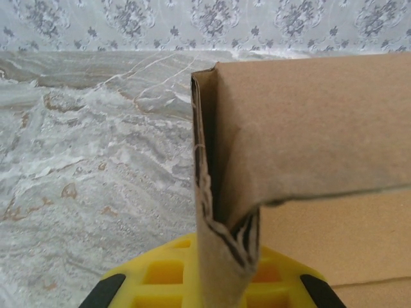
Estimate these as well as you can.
Which would the camera see as farther away: the spot at (x=0, y=194) or the spot at (x=355, y=39)?
spot at (x=355, y=39)
What depth would a depth sensor at the camera report for the spot at (x=179, y=120) (inches)? Leave out the unit.
10.7
Which of these is closer to the viewer: the spot at (x=158, y=135) or the spot at (x=188, y=193)?
spot at (x=188, y=193)
